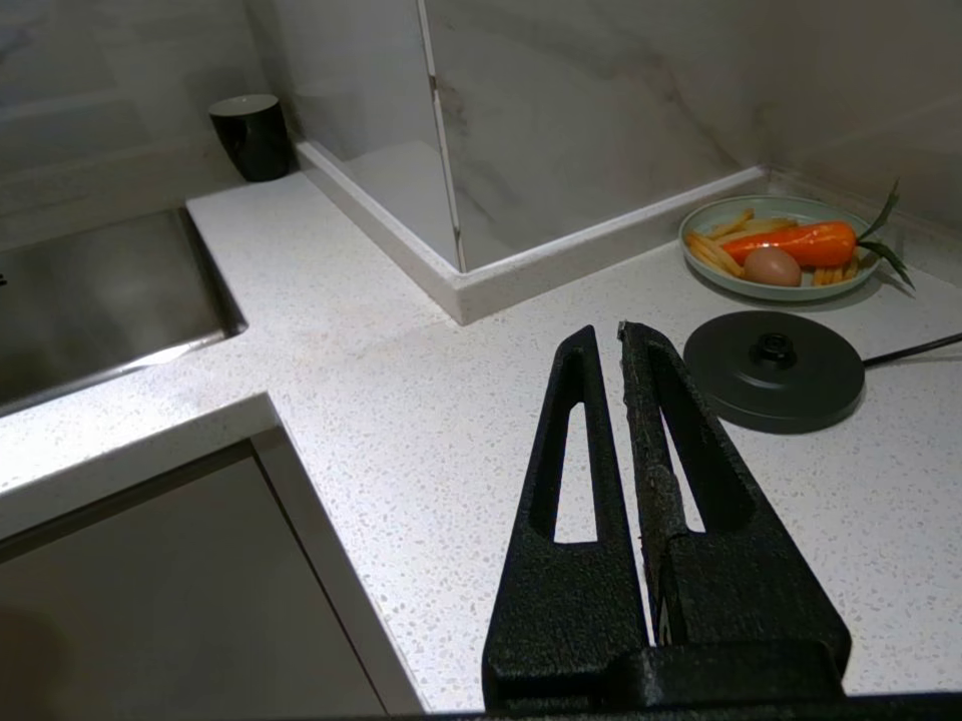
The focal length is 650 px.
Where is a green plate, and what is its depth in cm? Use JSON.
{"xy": [770, 206], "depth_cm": 71.0}
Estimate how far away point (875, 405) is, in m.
0.49
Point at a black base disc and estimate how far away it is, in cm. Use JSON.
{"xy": [779, 372], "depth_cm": 49.0}
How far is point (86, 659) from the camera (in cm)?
56.1
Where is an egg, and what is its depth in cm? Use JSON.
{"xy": [770, 263], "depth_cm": 58.5}
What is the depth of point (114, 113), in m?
0.84
